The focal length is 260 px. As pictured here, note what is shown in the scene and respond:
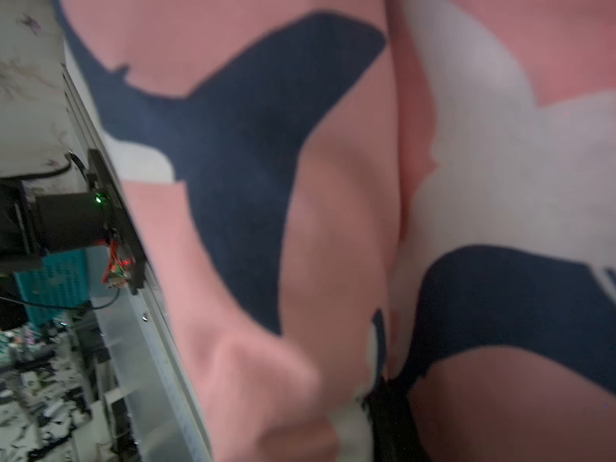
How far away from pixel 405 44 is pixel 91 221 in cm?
37.4

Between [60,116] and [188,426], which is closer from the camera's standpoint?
[188,426]

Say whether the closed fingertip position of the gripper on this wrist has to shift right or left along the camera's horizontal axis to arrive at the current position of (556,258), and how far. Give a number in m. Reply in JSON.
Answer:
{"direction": "right", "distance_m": 0.048}

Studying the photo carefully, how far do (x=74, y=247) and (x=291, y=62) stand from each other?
379 mm

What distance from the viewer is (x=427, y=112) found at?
0.193 feet

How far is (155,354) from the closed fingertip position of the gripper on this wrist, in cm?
32.4

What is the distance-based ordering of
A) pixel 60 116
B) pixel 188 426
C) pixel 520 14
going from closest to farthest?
1. pixel 520 14
2. pixel 188 426
3. pixel 60 116

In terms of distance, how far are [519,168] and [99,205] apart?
39.1 cm

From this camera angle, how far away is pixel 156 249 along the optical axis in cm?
6.5

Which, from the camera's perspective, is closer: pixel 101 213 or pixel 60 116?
pixel 101 213

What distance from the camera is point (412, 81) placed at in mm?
59

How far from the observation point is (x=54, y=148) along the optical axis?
0.528 metres

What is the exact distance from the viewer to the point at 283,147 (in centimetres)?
5.4

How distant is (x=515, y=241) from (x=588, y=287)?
0.016m

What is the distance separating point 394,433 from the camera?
6.9 cm

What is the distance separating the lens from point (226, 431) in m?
0.063

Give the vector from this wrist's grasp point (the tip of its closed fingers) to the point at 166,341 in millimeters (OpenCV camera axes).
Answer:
(-158, 61, 195)

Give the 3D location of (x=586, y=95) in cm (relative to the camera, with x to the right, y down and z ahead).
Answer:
(4.9, -2.2, 4.3)

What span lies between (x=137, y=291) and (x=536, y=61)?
0.381m

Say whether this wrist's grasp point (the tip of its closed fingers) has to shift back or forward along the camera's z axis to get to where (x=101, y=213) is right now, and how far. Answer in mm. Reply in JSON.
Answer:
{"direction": "forward", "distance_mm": 221}

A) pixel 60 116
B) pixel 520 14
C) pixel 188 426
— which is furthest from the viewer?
pixel 60 116

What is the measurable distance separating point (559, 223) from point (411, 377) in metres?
0.062

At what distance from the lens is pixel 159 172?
5.8cm

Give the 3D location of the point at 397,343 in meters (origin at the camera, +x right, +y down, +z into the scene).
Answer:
(0.032, 0.037, 0.089)

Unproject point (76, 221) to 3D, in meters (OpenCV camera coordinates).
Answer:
(-0.260, -0.009, 0.308)

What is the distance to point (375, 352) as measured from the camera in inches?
2.81
